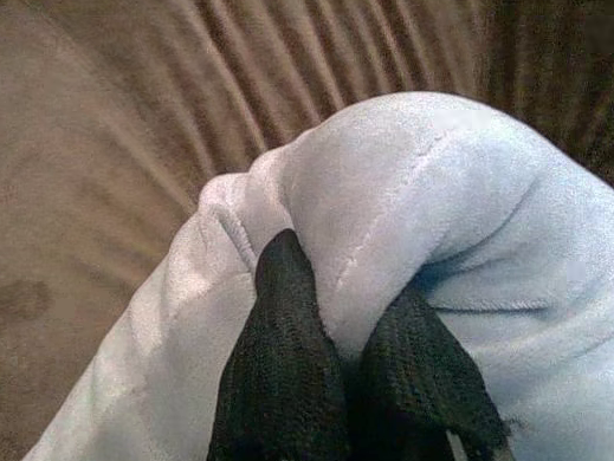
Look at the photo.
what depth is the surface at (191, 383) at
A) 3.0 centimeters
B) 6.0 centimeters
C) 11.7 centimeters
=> C
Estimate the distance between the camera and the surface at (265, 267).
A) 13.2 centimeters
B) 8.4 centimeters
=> B
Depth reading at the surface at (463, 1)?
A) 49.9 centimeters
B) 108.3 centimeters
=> A
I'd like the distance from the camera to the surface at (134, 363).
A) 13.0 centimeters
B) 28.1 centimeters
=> A
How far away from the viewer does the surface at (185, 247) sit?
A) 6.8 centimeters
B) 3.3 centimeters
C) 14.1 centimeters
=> C
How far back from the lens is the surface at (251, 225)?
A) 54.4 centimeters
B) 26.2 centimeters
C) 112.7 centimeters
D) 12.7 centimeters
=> D
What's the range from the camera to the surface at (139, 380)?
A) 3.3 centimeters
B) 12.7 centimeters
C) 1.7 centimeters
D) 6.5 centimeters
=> B
